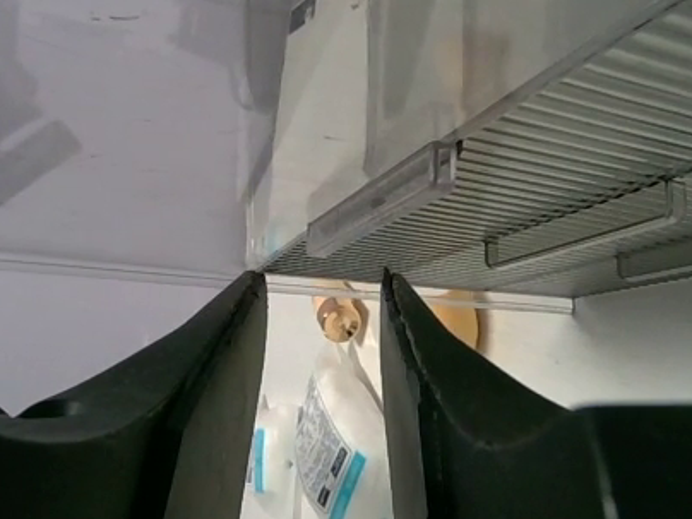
How far from the drawer fronts located at (557,187) is the packet located at (324,449)?
1: 1109 mm
2: 383 mm
3: 652 mm
4: 1887 mm
=> 2: 383 mm
What depth does the camera see the spot at (465,214) at?
1: 78 mm
2: 753 mm
3: 353 mm
4: 166 mm
=> 4: 166 mm
Please give distance of the spot at (4,475) from the spot at (641,107).
1: 209 mm
2: 99 mm
=> 2: 99 mm
